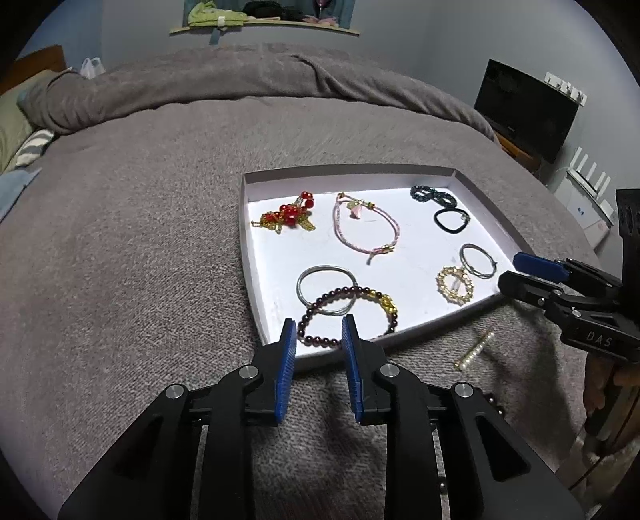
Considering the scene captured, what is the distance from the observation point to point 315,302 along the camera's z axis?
0.179 m

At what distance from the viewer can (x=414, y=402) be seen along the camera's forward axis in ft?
0.206

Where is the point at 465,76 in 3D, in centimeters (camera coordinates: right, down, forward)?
(112.7, -146.3, 124.3)

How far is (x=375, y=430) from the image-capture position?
4.83 inches

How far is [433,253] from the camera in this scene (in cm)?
22.9

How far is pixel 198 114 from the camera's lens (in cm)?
43.0

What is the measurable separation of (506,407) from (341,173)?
282mm

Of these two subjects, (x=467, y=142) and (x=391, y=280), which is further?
(x=467, y=142)

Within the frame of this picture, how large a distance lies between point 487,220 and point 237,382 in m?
0.328

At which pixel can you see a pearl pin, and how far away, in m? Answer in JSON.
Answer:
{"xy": [476, 350], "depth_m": 0.160}

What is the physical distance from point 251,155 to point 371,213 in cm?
19.3

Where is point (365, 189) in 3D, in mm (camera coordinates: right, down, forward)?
(54, -89, 284)

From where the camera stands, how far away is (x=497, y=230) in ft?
0.833

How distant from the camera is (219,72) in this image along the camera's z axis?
0.482m

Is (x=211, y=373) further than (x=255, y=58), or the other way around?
(x=255, y=58)

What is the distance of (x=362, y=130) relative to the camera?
0.432m

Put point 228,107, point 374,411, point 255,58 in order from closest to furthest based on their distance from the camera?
1. point 374,411
2. point 228,107
3. point 255,58

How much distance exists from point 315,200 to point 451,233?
15.9 centimetres
